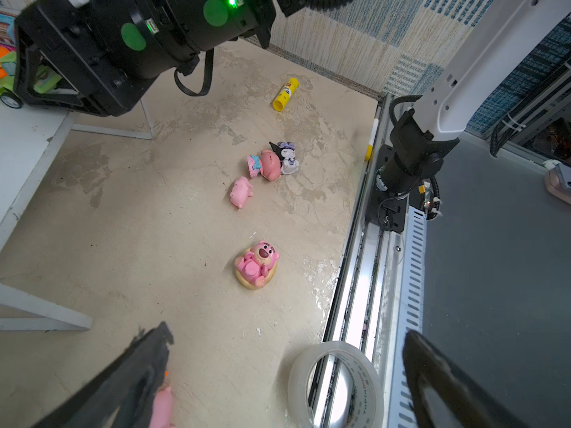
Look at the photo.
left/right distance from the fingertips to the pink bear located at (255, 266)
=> 3.7 centimetres left
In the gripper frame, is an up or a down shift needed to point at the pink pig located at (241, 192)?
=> down
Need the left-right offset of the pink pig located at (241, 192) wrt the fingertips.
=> 6.6 centimetres left
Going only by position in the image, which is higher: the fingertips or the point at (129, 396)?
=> the fingertips
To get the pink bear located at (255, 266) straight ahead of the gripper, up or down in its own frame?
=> down
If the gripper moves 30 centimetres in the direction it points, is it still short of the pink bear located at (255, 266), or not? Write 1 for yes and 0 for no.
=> 0
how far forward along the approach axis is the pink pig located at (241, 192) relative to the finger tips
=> roughly 28.6 centimetres
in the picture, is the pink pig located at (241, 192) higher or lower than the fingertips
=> higher
